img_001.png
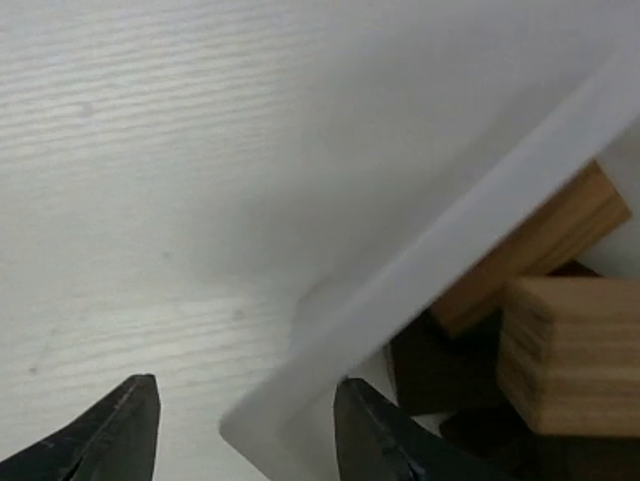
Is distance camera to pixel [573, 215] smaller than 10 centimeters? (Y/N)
N.
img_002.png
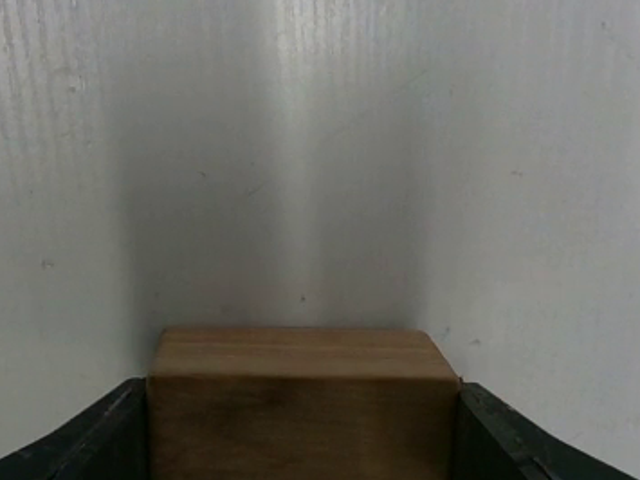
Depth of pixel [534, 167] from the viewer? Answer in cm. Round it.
16
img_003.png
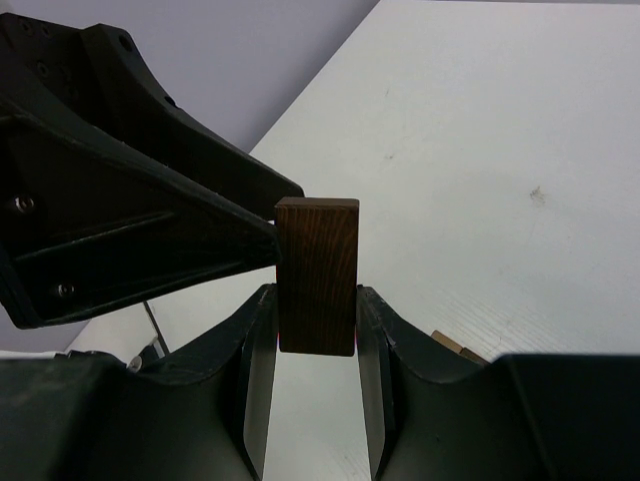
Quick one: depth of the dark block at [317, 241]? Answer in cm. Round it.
14
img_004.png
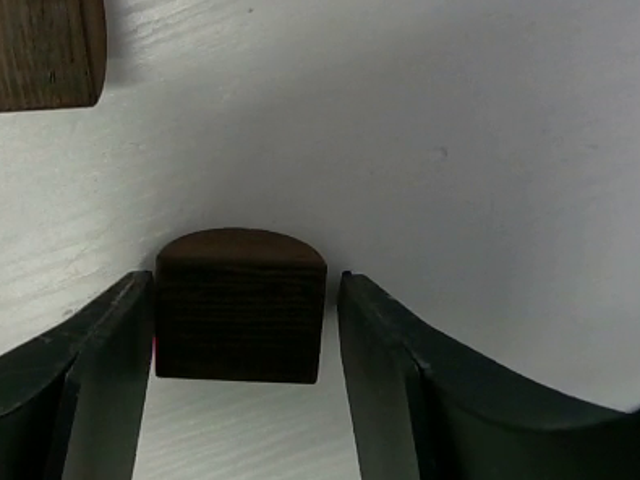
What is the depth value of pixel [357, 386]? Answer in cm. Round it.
12
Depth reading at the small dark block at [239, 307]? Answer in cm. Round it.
13
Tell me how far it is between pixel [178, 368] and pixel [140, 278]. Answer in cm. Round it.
2
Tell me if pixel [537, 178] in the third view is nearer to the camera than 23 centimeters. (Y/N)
N.
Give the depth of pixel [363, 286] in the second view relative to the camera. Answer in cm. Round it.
16
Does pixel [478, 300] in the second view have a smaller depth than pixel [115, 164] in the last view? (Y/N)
N.
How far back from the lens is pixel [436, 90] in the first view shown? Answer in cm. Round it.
19
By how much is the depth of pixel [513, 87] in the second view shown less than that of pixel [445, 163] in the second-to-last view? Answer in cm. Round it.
32
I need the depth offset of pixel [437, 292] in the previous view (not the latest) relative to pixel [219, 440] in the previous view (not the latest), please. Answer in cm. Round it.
33
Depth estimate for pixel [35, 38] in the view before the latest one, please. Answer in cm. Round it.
14
